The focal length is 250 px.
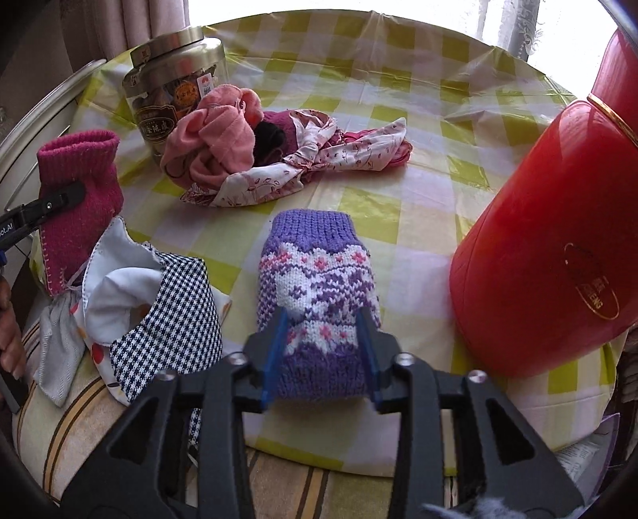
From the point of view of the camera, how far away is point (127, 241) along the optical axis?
126 millimetres

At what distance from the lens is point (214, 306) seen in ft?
0.493

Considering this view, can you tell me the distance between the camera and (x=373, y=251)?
0.194 meters

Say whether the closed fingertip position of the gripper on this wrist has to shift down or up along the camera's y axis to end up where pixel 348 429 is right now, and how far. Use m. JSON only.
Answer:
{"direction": "down", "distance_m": 0.076}

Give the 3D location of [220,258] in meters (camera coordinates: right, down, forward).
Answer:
(-0.084, 0.008, 0.190)

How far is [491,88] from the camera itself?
305mm

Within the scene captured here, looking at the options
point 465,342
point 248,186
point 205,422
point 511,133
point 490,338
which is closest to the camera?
point 205,422

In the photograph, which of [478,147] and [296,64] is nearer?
[478,147]

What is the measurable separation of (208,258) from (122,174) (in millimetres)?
252

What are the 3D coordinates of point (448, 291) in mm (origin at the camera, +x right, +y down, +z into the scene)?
(99, 34, 173)

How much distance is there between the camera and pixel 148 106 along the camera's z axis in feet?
0.613

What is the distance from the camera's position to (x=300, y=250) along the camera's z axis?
5.44 inches

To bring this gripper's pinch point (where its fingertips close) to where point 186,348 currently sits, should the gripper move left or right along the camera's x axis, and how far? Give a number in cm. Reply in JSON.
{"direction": "left", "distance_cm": 7.7}

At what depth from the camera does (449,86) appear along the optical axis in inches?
13.32

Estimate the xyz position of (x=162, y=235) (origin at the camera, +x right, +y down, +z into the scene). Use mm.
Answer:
(-158, -12, 205)

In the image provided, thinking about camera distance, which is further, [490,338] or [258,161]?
[258,161]

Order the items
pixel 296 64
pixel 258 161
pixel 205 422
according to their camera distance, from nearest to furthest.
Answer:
1. pixel 205 422
2. pixel 258 161
3. pixel 296 64

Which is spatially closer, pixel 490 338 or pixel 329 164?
pixel 490 338

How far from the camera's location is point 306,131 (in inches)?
9.33

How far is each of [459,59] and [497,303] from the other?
0.476 metres

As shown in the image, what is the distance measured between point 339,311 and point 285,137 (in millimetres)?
192

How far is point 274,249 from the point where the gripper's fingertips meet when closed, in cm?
4.9

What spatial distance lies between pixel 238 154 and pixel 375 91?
1.018 ft

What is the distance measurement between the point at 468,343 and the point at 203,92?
1.126 feet

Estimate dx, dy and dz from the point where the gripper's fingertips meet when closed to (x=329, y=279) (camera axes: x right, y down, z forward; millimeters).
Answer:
(2, -21, -6)

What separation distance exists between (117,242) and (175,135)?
104 millimetres

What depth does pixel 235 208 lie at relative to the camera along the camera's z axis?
0.220m
